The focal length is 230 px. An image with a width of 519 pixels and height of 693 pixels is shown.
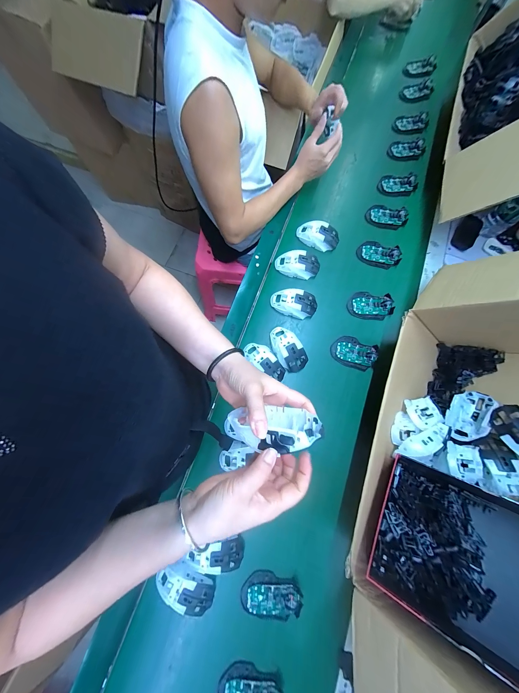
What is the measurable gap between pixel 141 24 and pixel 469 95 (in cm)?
97.3

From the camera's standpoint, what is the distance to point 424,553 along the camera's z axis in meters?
0.37

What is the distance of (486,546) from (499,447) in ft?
0.57

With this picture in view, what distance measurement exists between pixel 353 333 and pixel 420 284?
260mm

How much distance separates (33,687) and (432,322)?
4.246 feet

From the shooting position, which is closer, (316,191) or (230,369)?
(230,369)

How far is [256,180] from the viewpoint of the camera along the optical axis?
0.66 meters

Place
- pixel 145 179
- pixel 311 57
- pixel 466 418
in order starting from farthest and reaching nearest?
1. pixel 145 179
2. pixel 311 57
3. pixel 466 418

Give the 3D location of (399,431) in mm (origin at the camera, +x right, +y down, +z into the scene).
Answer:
(274, 166, 453)

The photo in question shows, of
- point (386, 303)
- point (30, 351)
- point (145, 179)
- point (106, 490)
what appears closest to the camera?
point (30, 351)

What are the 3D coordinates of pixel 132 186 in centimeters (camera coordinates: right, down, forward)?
(-74.9, -94.3, 136.7)

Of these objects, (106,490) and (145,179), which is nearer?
(106,490)

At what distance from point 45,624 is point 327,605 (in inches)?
18.68

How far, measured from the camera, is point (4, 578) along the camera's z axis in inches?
5.81

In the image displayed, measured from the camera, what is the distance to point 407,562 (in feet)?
1.18

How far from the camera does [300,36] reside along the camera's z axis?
0.92m

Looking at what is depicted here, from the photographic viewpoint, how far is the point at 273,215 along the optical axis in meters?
0.65

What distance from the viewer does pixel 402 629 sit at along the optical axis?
1.016ft

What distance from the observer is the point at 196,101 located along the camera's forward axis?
41.5 centimetres

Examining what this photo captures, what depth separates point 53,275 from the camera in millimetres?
170

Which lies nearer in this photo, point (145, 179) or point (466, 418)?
point (466, 418)

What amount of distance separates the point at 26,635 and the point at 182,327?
12.74 inches

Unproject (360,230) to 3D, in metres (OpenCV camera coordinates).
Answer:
(0.295, -0.338, 0.673)
